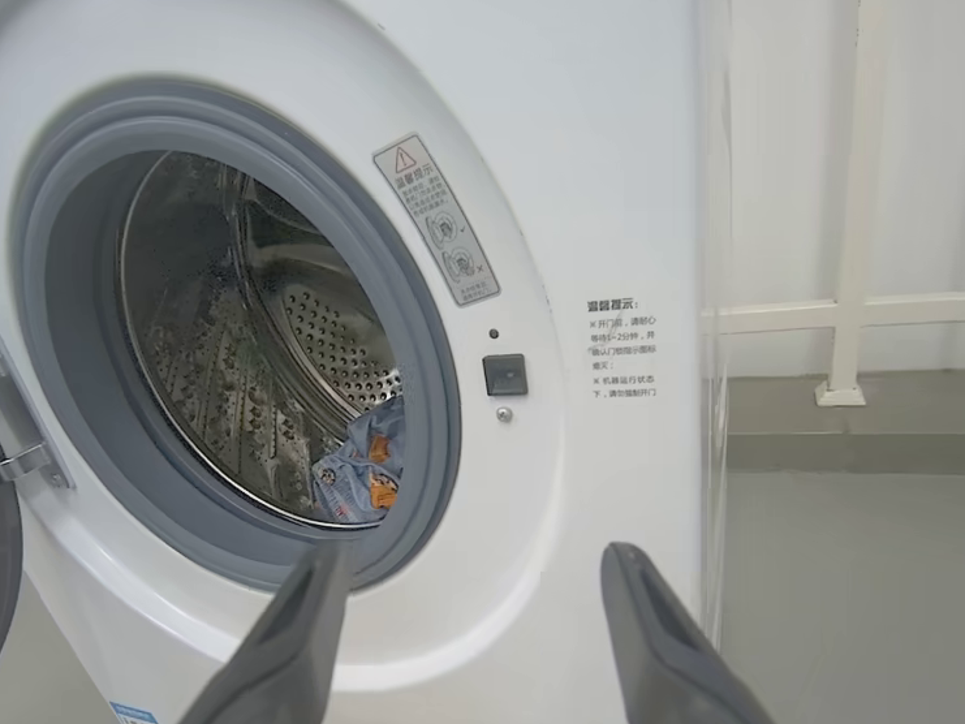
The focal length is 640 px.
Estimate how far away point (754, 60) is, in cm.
85.8
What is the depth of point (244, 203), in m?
0.665
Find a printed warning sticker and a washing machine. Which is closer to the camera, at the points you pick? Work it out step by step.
Printed warning sticker: pixel (408, 168), depth ≈ 28.9 cm
Washing machine: pixel (263, 309), depth ≈ 72.4 cm
Compare the depths: 28.9 < 72.4
Answer: printed warning sticker
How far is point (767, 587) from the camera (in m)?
0.793
